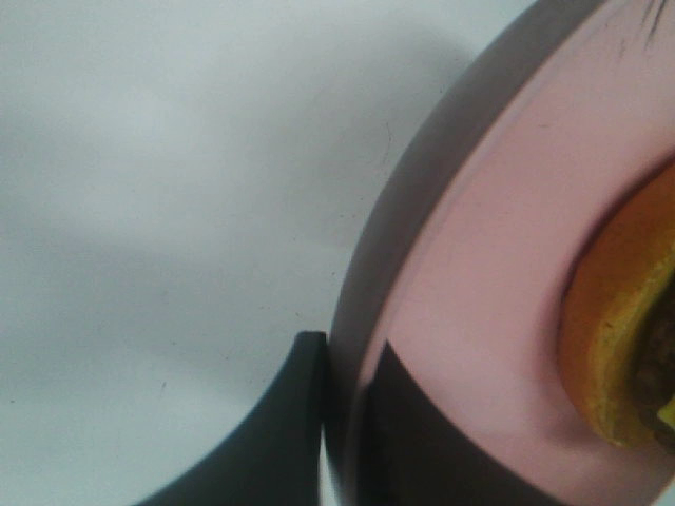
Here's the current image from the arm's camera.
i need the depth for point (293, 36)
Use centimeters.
roughly 21.6 centimeters

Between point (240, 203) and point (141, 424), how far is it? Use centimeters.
roughly 11.9 centimeters

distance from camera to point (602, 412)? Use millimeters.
roughly 132 millimeters

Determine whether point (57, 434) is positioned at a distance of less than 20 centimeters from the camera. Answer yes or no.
no

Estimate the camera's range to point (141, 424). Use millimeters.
roughly 257 millimeters

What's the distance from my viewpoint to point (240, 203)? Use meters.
roughly 0.236 meters

